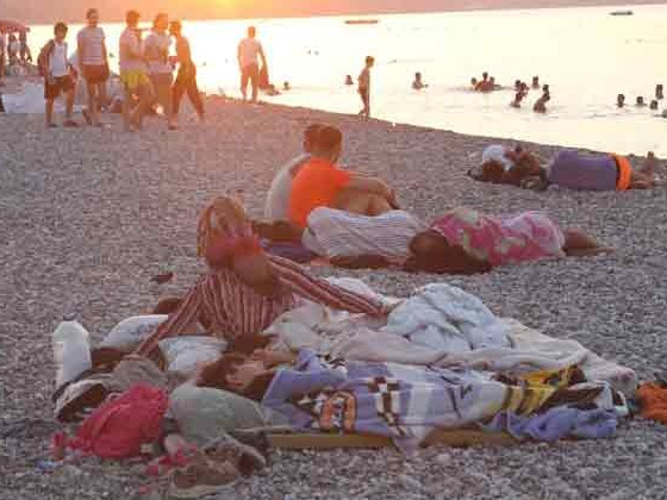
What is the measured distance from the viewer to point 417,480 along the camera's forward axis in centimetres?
460

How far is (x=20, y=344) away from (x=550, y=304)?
133 inches

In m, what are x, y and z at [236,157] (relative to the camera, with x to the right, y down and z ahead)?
(-1.33, -1.26, 15.57)

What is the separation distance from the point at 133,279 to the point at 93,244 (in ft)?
4.86

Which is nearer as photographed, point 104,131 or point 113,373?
point 113,373

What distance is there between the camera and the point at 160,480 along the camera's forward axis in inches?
182

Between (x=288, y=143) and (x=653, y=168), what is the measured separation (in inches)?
248

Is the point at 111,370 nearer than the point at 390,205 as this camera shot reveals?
Yes

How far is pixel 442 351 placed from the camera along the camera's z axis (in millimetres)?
5481

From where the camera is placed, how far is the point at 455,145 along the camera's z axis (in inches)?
679

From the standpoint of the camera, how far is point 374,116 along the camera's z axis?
1339 inches

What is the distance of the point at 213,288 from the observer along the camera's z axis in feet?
19.0

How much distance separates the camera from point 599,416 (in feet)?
16.5

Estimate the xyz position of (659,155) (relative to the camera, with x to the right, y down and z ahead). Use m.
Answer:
(6.71, -1.95, 23.30)

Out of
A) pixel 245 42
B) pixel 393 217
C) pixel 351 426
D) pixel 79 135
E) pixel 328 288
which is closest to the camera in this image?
pixel 351 426

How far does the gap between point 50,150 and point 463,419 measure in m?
12.3

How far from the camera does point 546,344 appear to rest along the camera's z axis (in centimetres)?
582

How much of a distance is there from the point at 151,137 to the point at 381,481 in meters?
13.6

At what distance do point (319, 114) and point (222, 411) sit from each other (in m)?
19.8

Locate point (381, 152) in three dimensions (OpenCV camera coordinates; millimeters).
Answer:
(690, -1389, 16242)

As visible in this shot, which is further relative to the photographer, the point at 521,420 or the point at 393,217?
the point at 393,217

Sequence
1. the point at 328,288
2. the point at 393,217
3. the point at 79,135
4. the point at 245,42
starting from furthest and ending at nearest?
1. the point at 245,42
2. the point at 79,135
3. the point at 393,217
4. the point at 328,288

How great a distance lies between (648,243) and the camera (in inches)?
378
